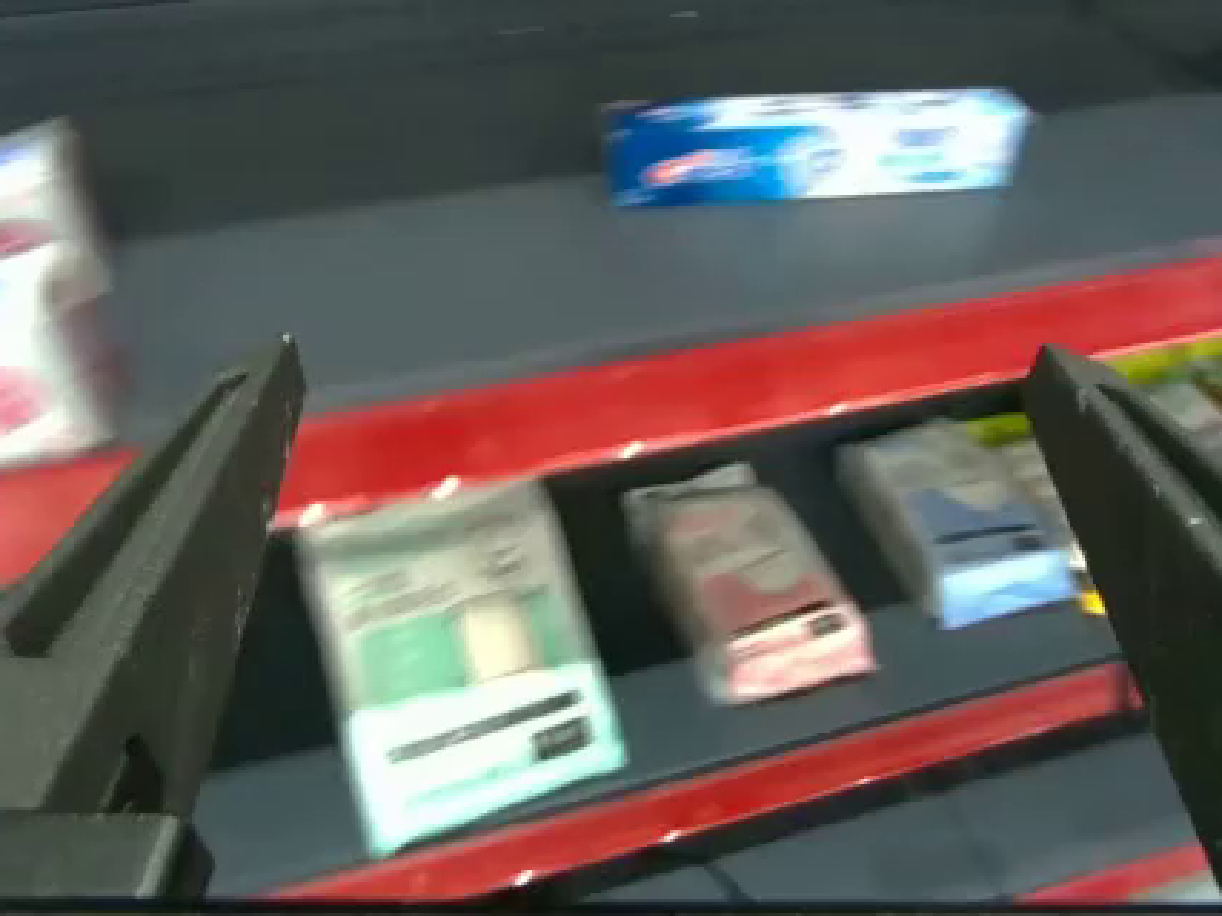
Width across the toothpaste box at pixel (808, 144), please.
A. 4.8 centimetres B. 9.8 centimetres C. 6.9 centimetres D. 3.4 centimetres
A. 4.8 centimetres
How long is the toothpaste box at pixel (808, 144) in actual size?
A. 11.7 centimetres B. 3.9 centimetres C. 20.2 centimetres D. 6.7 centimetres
C. 20.2 centimetres
